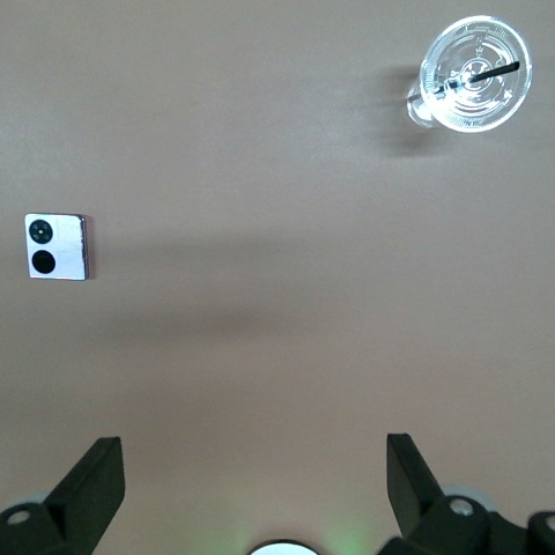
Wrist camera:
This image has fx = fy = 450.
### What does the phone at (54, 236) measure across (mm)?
Best guess: 78 mm.

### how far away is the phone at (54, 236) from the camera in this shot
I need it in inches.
Depth: 23 in.

